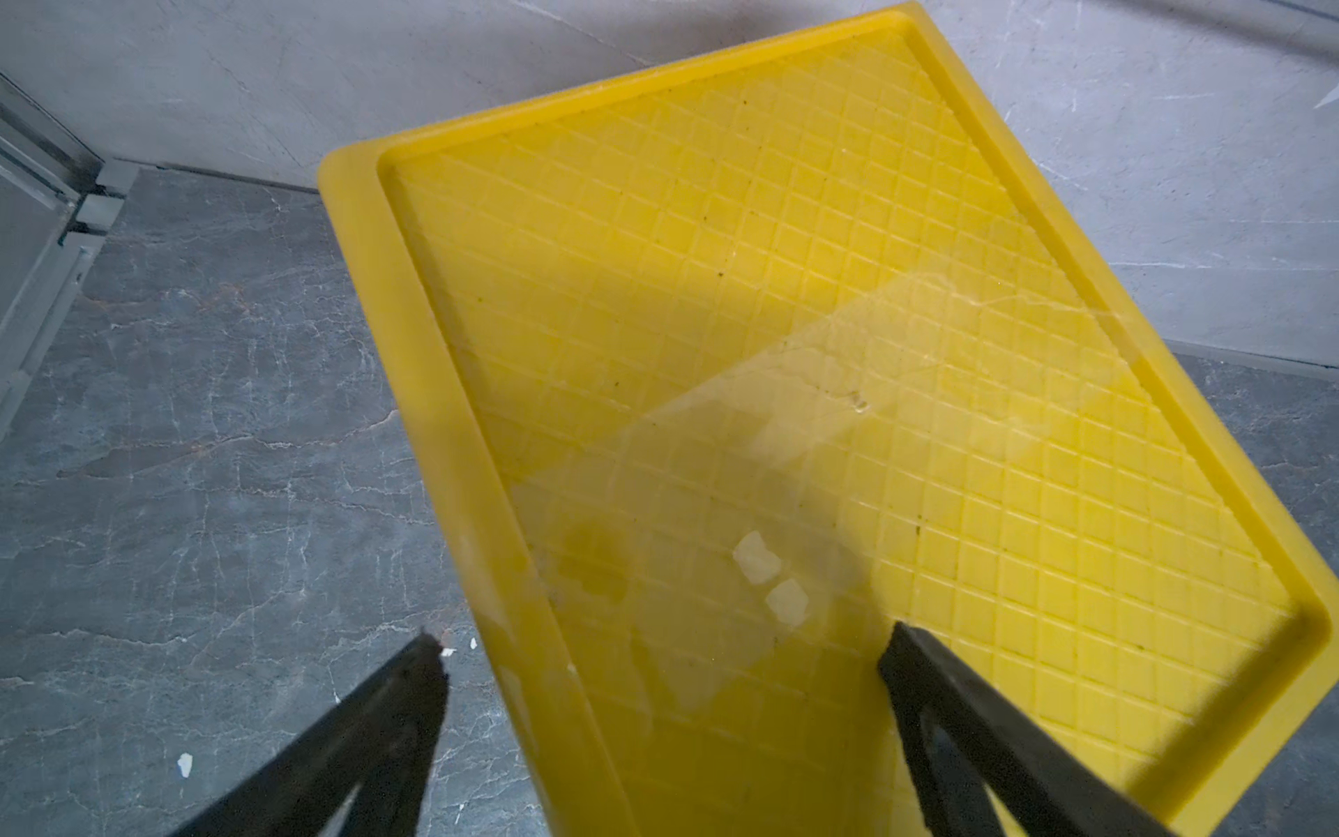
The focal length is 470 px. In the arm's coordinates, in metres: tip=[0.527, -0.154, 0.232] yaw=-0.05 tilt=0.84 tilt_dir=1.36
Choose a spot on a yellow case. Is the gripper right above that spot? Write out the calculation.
Yellow case: pixel (792, 393)
Where the gripper would land: (668, 665)
Gap right in the picture ≈ 0.027 m
Gap up in the picture ≈ 0.053 m
Picture right, in the arm's axes = (cos(yaw), sin(yaw)) = (cos(-0.05), sin(-0.05)) = (0.999, -0.050)
Picture up, in the arm's axes = (-sin(yaw), cos(yaw)) = (0.050, 0.999)
Move = gap right * picture right + gap up * picture up = 0.027 * (0.999, -0.050) + 0.053 * (0.050, 0.999) = (0.030, 0.052) m
New position = tip + move = (0.527, -0.154) + (0.030, 0.052) = (0.557, -0.102) m
Distance to move = sqrt(0.030^2 + 0.052^2) = 0.060 m
Lined up (within 0.02 m)? 0.060 >= 0.02, so no
